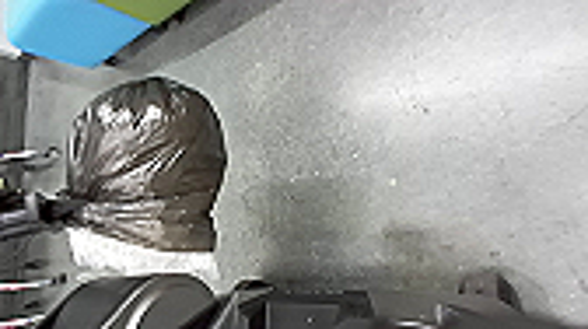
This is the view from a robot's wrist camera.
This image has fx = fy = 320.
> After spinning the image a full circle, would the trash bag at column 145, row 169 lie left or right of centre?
left
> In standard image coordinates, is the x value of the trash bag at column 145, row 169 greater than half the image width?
no
